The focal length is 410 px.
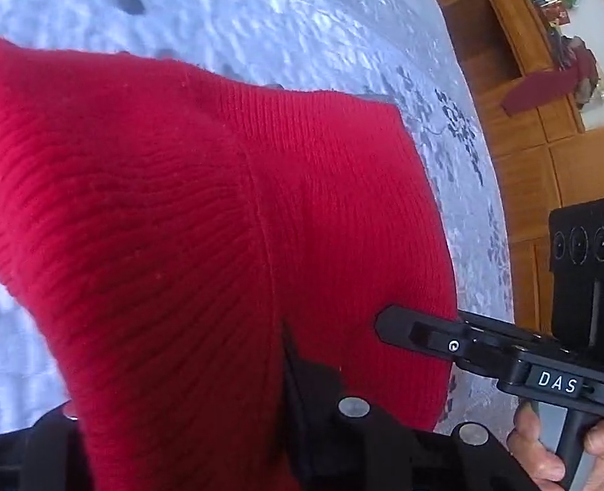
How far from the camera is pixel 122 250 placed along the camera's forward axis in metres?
0.07

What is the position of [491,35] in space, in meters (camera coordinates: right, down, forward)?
(0.934, -0.932, 1.560)

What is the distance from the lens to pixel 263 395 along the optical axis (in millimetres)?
85

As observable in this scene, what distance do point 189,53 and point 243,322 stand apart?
24.1cm

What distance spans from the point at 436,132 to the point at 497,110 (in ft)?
4.09

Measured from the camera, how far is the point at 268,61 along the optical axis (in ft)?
1.06

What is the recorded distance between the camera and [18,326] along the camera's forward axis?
0.469 ft

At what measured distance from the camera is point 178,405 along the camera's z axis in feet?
0.21

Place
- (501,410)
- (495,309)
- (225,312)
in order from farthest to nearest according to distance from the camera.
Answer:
(495,309) > (501,410) > (225,312)

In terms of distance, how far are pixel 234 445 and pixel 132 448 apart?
2.4 cm

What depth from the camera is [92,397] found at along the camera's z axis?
56 millimetres

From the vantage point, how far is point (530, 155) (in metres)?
1.49

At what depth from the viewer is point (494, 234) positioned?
2.499ft

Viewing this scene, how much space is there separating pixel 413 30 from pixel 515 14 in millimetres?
1291

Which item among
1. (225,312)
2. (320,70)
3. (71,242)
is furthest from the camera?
(320,70)

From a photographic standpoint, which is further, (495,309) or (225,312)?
(495,309)

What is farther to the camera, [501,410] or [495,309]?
[495,309]

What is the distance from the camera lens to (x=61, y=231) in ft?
0.19

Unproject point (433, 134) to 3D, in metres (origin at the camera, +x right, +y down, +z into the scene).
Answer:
(0.206, -0.163, 0.582)

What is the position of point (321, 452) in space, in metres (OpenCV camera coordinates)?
(0.005, 0.040, 0.071)

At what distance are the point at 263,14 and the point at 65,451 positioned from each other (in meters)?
0.38

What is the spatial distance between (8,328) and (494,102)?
186.4cm

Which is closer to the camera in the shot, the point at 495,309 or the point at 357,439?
the point at 357,439
